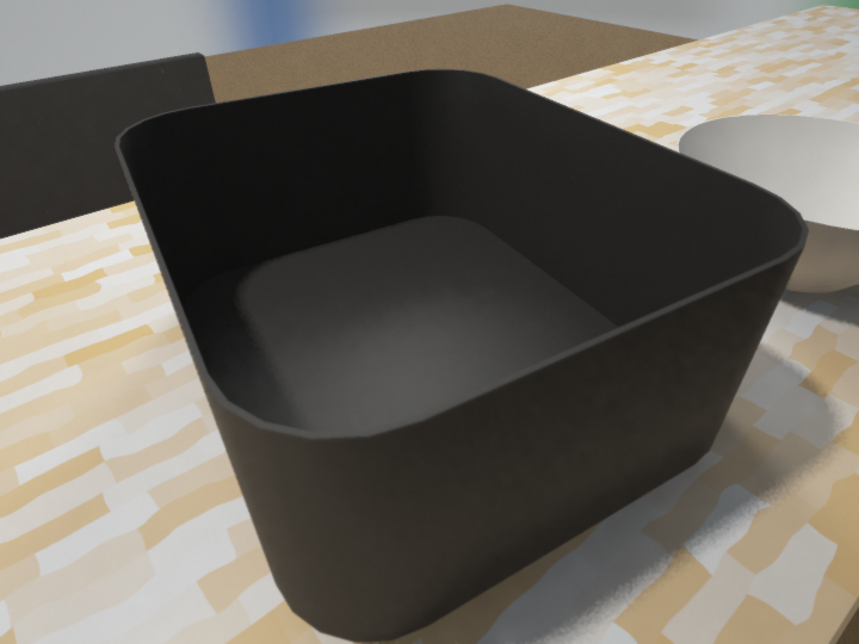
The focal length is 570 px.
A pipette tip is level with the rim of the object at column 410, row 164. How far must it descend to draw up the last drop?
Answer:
~121 millimetres
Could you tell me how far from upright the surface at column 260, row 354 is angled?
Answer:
~90°
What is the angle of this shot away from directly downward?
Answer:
~52°
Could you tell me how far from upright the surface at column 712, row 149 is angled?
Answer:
~33°
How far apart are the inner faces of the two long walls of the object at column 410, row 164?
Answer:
~248 millimetres
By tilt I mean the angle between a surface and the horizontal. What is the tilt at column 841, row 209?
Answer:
~52°
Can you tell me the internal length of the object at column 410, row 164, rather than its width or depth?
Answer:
~298 millimetres
